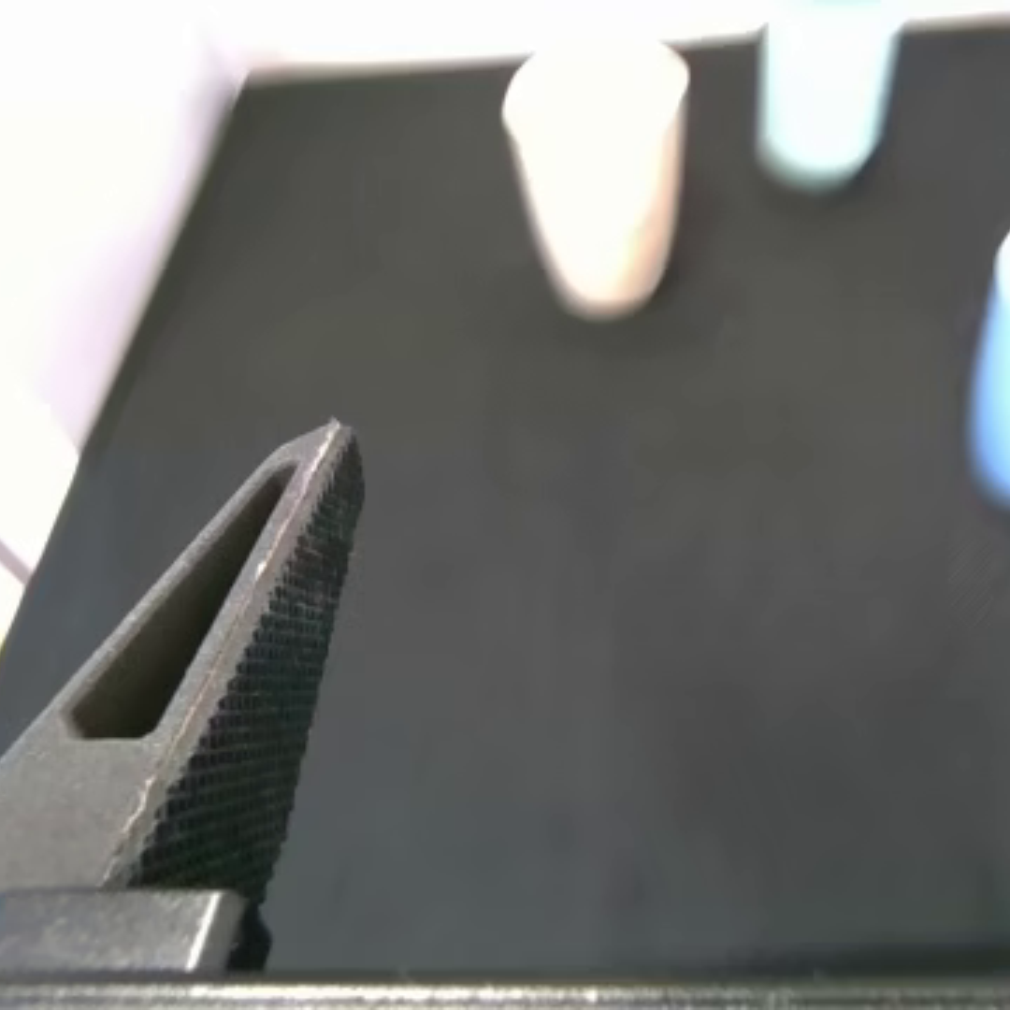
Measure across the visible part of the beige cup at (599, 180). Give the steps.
Real size ~ 7.1 cm
Edge pixels: (523, 180), (680, 180)
Size in the image = 680 - 523 = 157 px
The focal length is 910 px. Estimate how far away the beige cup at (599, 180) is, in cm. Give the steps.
Distance = focal length * real size / size in the image = 910 * 7.1 / 157 = 41.2 cm
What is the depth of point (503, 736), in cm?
32.5
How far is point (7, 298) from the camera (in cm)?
40.9
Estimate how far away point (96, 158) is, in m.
0.48
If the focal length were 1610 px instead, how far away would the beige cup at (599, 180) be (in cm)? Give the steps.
Distance = focal length * real size / size in the image = 1610 * 7.1 / 157 = 72.8 cm
